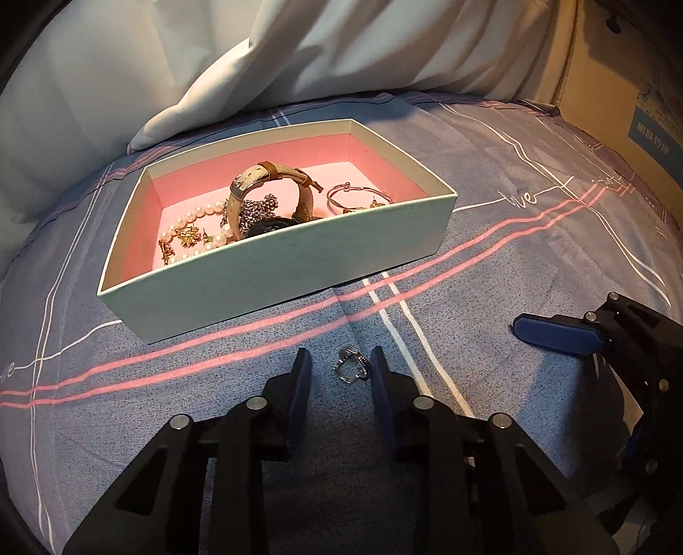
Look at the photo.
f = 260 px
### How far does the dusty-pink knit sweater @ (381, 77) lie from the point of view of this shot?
Can't see any dusty-pink knit sweater

### Give a pixel on a blue bedsheet, and its distance along the optical axis in mm.
(512, 255), 166 mm

### Find a beige-strapped watch. Give the pixel, then the depth in mm.
(273, 188), 217 mm

### The spot at pixel (487, 319) is how far from the spot at pixel (476, 305)?
11 mm

